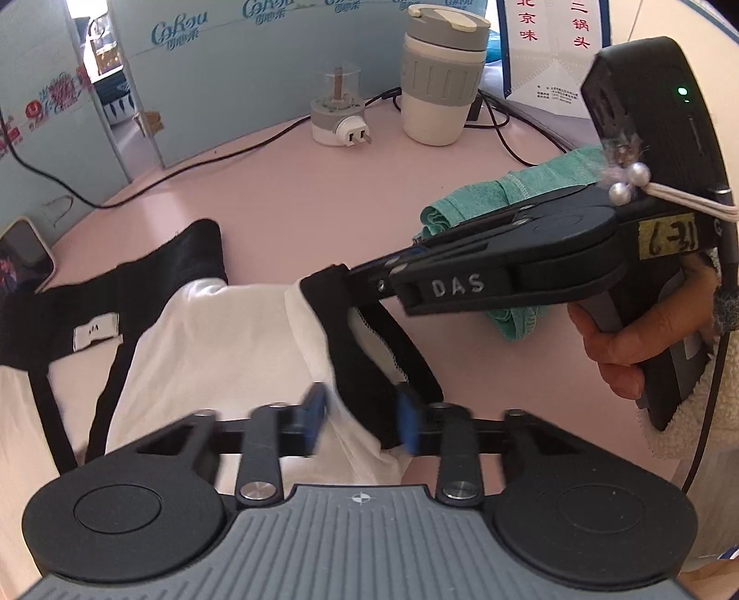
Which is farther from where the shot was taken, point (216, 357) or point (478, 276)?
point (216, 357)

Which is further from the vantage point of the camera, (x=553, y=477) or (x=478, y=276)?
(x=478, y=276)

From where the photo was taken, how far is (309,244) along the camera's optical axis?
26.1cm

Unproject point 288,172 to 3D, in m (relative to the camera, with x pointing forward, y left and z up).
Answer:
(0.307, 0.066, 0.130)

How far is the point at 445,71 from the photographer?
0.25 meters

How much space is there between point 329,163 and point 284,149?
56mm

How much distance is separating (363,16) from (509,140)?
0.23 meters

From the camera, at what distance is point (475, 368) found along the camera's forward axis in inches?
8.43

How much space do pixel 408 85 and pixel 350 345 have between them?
0.27 meters

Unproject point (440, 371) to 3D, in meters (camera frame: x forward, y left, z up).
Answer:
(0.213, -0.053, -0.040)

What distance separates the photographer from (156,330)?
0.667ft

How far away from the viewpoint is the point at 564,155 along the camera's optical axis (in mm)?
309

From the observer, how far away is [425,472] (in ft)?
0.59

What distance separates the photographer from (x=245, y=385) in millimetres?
191

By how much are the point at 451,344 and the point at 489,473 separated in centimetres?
8.8

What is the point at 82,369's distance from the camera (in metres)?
0.20

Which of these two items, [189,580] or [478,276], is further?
[478,276]

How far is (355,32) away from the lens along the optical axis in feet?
0.97

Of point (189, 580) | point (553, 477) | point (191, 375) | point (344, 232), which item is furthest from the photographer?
point (344, 232)

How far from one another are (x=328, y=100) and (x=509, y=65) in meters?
0.25

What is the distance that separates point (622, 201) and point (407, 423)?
0.345ft

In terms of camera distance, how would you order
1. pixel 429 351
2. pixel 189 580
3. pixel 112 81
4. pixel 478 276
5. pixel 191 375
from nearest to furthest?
1. pixel 189 580
2. pixel 478 276
3. pixel 191 375
4. pixel 429 351
5. pixel 112 81

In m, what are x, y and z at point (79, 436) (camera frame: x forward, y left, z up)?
(0.166, 0.190, -0.087)
